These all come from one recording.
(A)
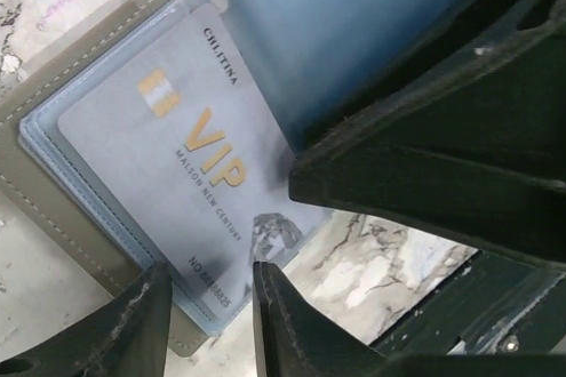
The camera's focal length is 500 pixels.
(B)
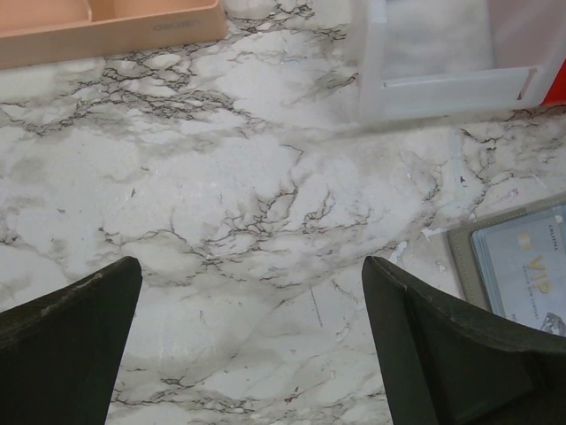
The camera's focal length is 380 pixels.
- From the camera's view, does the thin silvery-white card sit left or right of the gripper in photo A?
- Left
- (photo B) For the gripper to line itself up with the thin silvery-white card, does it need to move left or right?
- Right
